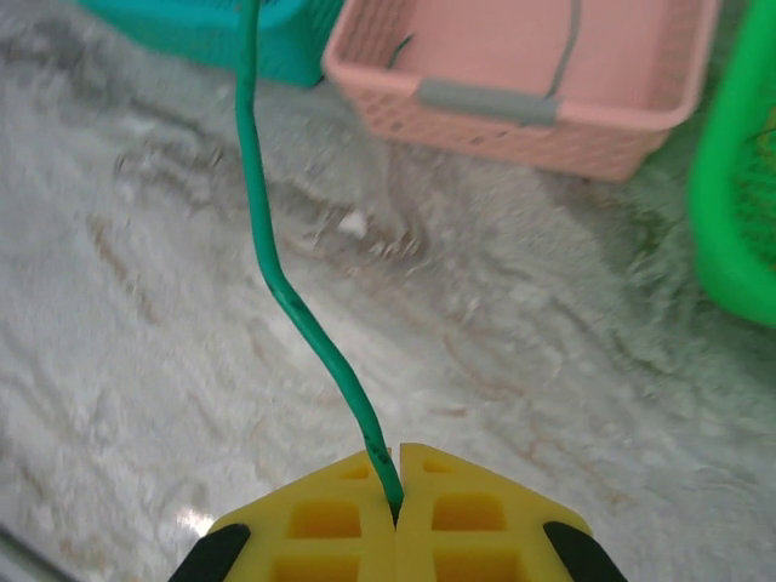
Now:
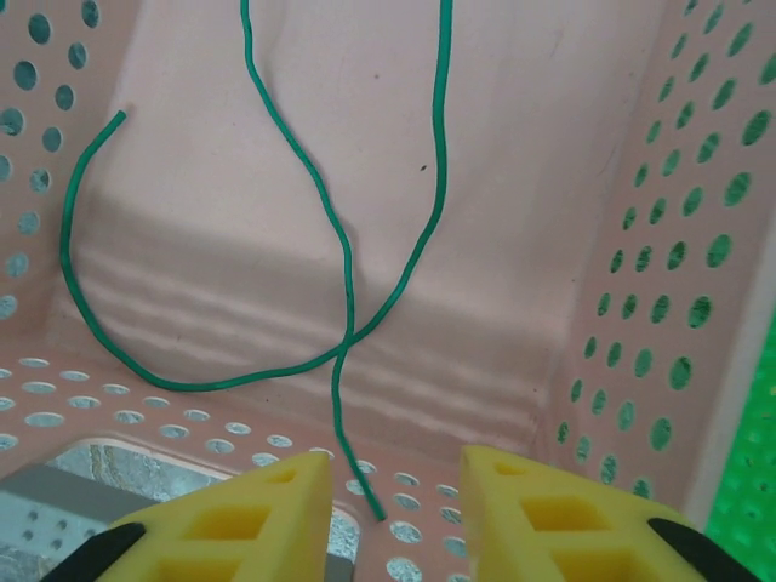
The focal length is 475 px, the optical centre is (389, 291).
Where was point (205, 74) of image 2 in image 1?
[449, 20]
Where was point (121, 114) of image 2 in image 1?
[411, 37]
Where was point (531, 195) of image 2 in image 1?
[616, 50]
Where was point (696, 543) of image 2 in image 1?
on the gripper
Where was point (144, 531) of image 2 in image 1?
on the gripper
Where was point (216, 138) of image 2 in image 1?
[454, 44]
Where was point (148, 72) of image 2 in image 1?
[422, 22]
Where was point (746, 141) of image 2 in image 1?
out of view
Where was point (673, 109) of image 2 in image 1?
out of view
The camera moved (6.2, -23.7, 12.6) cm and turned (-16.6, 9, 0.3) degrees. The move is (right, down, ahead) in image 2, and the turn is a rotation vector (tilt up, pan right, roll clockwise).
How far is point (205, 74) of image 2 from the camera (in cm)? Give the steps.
In image 1: (449, 20)
Lens distortion: small
With the camera's turn undone = (449, 20) rotated by (16.6, -9, -0.3) degrees = (377, -203)
Disparity in y = -203 - 74 = -277 px
Pixels from centre = -203 - 291 = -494 px
Depth = (focal length * move down - pixels from centre * move ahead) / disparity = (475 * (-23.7) - (-494) * 12.6) / (-277) = (-11257.5 - (-6224.4)) / (-277) = -5033.1 / (-277) = 18.2 cm
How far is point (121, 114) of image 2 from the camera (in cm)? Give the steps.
In image 1: (411, 37)
Lens distortion: small
With the camera's turn undone = (411, 37) rotated by (16.6, -9, -0.3) degrees = (330, -182)
Disparity in y = -182 - 114 = -296 px
Pixels from centre = -182 - 291 = -473 px
Depth = (focal length * move down - pixels from centre * move ahead) / disparity = (475 * (-23.7) - (-473) * 12.6) / (-296) = (-11257.5 - (-5959.8)) / (-296) = -5297.7 / (-296) = 17.9 cm
